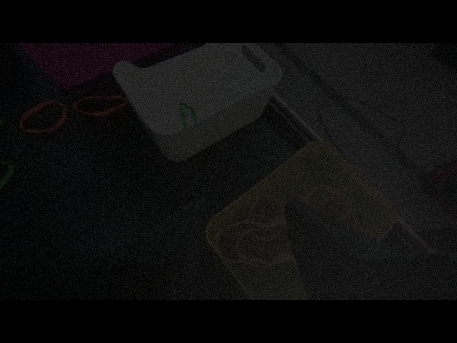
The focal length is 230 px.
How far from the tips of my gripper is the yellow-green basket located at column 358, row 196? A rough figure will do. around 9 inches
